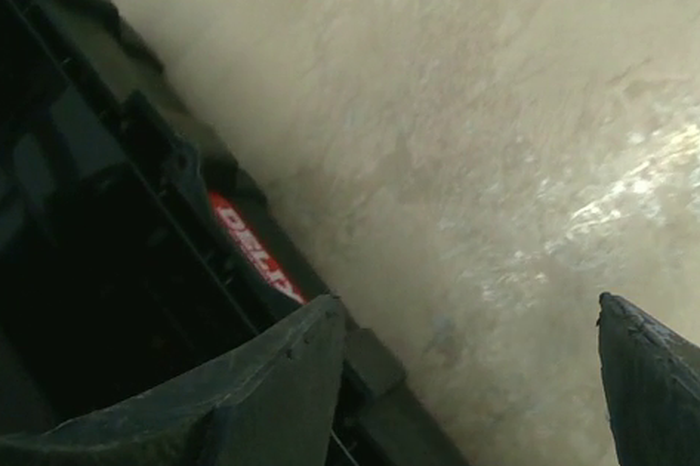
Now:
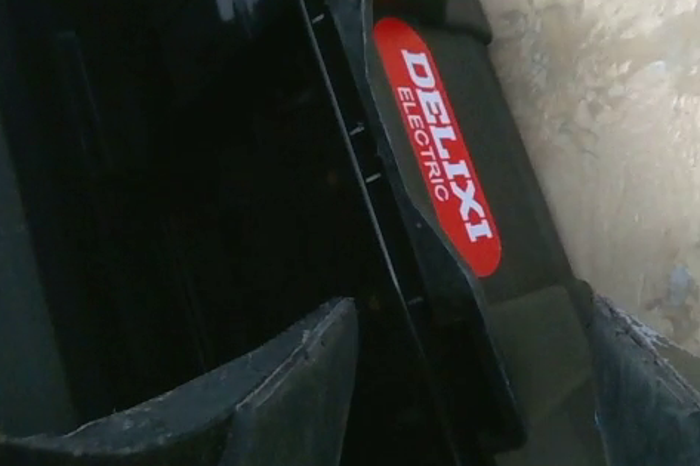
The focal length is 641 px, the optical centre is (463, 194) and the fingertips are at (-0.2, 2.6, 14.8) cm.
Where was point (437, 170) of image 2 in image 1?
[264, 276]
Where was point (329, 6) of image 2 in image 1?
[170, 181]
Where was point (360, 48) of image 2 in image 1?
[203, 200]
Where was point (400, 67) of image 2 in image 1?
[219, 217]
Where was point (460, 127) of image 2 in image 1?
[269, 251]
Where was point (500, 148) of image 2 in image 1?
[298, 267]
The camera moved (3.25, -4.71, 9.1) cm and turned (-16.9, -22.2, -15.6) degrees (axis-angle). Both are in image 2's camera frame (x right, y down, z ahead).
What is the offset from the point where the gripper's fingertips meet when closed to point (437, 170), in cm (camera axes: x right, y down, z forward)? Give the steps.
Same point in image 1: (264, 276)
Lens distortion: small
Without the rotation = (264, 276) rotated by (16.9, 22.2, 15.6) degrees = (528, 64)
Parallax in y = 64 - 170 = -106 px
Pixels from centre = 64 - 194 = -130 px
Depth = (focal length * move down - pixels from centre * move ahead) / parallax = (641 * (-4.71) - (-130) * 9.1) / (-106) = (-3019.11 - (-1183)) / (-106) = -1836.11 / (-106) = 17.3 cm
Right of the camera = (x - centre x) * depth / focal length = (437 - 463) * 17.3 / 641 = -0.7 cm
Down from the camera = (y - centre y) * depth / focal length = (170 - 194) * 17.3 / 641 = -0.6 cm
From the fingertips = (right, down, depth) - fingertips = (-0.7, -0.6, 17.3) - (-0.2, 2.6, 14.8) = (-0.5, -3.2, 2.5) cm
Between the fingers? no
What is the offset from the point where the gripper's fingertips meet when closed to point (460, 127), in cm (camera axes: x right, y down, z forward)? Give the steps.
Same point in image 1: (269, 251)
Lens distortion: small
Without the rotation = (269, 251) rotated by (16.9, 22.2, 15.6) degrees = (538, 41)
Parallax in y = 41 - 127 = -86 px
Pixels from centre = 41 - 194 = -153 px
Depth = (focal length * move down - pixels from centre * move ahead) / parallax = (641 * (-4.71) - (-153) * 9.1) / (-86) = (-3019.11 - (-1392.3)) / (-86) = -1626.81 / (-86) = 18.9 cm
Right of the camera = (x - centre x) * depth / focal length = (460 - 463) * 18.9 / 641 = -0.1 cm
Down from the camera = (y - centre y) * depth / focal length = (127 - 194) * 18.9 / 641 = -2.0 cm
From the fingertips = (right, down, depth) - fingertips = (-0.1, -2.0, 18.9) - (-0.2, 2.6, 14.8) = (0.1, -4.6, 4.1) cm
Between the fingers? no
